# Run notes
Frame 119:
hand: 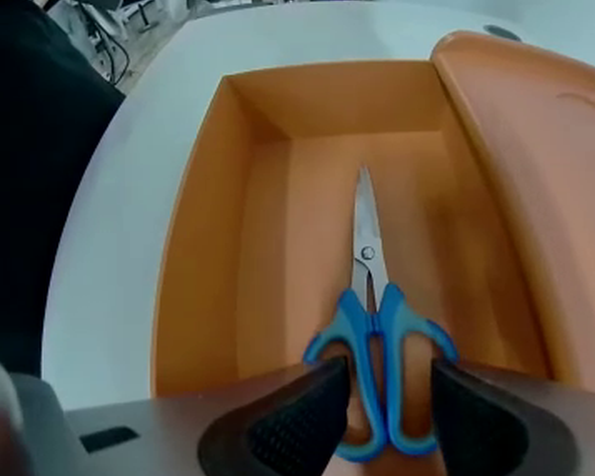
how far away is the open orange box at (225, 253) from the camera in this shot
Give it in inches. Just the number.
5.9
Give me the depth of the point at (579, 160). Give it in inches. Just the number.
3.0
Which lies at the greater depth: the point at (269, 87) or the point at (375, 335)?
point at (269, 87)
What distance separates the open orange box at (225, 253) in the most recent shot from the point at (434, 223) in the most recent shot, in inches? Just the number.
5.0
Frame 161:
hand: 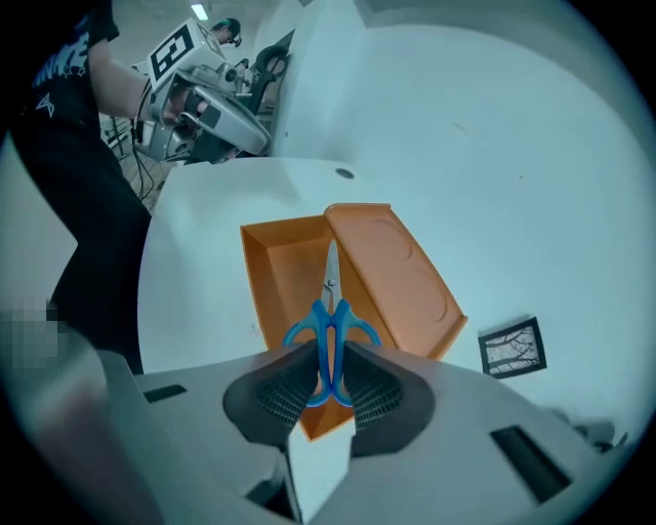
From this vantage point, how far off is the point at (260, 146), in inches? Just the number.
5.1
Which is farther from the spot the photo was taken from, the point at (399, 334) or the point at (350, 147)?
point at (350, 147)
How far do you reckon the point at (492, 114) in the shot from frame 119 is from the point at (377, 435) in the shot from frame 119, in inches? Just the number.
7.0
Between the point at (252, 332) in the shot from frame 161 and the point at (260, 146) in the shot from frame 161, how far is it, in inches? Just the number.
8.7
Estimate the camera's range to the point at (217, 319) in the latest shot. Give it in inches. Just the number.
7.0
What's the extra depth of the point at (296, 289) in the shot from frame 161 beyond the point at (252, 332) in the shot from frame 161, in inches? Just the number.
1.7
